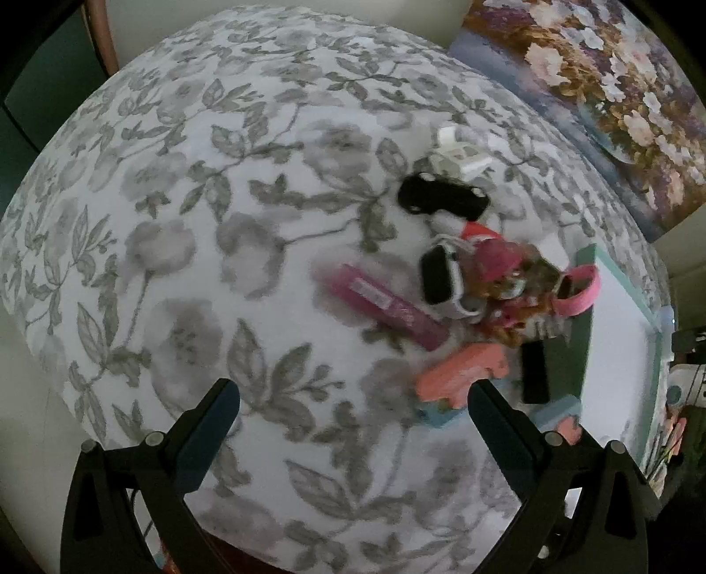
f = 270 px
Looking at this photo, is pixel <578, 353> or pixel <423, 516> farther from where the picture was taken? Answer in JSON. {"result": "pixel <578, 353>"}
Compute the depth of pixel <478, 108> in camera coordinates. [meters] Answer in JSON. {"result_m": 0.253}
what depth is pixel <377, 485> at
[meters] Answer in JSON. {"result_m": 0.151}
